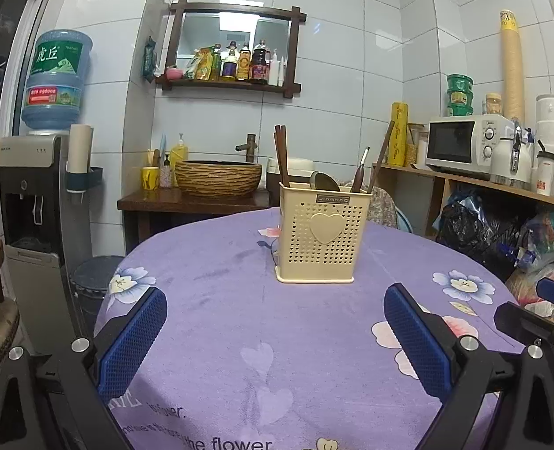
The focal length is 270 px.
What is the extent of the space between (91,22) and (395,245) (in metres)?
1.44

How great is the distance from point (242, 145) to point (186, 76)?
46.8cm

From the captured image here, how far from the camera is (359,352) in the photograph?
0.27m

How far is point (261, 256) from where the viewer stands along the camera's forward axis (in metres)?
0.52

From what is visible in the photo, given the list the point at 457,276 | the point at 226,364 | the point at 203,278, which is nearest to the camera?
the point at 226,364

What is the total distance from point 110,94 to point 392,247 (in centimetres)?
113.0

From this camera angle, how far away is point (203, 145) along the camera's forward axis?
4.423 ft

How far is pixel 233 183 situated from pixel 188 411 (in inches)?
35.79

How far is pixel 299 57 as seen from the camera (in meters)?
1.30

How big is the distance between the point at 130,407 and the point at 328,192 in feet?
1.19

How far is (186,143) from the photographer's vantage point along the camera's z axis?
1.33 metres

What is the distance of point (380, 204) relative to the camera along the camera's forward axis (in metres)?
1.10

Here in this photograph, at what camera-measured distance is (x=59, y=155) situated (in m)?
0.66

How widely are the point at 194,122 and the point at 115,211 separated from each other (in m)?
0.63

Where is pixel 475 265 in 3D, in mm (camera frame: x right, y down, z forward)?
(477, 104, 522)

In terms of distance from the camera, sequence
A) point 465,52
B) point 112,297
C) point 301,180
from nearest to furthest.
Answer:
point 112,297 → point 301,180 → point 465,52

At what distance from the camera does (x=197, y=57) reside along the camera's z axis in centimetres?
114.6

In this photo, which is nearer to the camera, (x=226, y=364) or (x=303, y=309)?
(x=226, y=364)

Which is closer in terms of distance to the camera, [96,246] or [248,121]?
[96,246]

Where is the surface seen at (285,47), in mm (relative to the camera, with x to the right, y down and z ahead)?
(49, -989, 1282)

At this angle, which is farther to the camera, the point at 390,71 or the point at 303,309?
the point at 390,71

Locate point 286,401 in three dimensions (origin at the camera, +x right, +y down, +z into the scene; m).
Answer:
(0.009, 0.157, 0.203)

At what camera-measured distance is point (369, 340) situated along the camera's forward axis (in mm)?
295
